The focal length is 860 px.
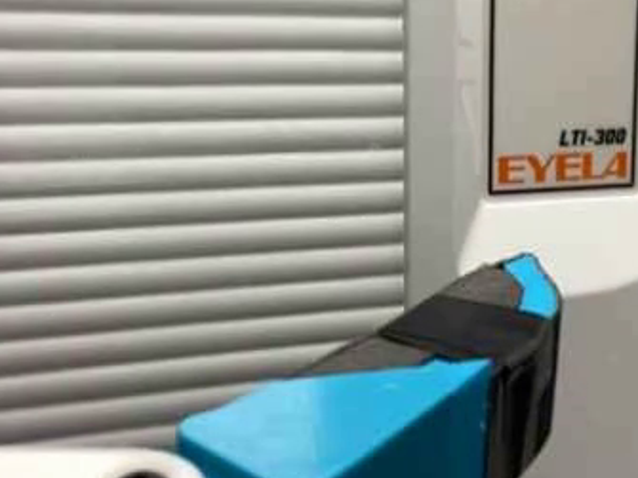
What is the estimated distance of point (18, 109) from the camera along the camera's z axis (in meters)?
0.175

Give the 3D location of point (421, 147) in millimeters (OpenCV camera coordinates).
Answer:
(23, -21, 193)

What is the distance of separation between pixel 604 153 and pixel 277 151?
82 millimetres

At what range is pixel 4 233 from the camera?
18.0 centimetres

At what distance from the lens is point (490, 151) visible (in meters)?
0.199

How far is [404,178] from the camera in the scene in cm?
19.5

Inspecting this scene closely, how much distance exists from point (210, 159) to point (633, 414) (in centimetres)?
12.5

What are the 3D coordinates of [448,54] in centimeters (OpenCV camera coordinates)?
(2.9, -4.2, 19.1)

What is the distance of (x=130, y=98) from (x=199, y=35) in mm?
19

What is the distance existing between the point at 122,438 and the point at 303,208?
62 millimetres

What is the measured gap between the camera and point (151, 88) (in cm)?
18.0

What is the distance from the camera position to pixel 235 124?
18.4cm

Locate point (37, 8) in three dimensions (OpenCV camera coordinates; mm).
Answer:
(-55, -46, 173)

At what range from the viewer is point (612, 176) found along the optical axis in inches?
8.19

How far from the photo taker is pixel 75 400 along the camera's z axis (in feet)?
0.623

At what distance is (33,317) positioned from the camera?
0.183 m

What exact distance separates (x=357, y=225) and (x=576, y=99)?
0.205ft

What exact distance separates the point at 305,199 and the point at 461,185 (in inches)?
1.46
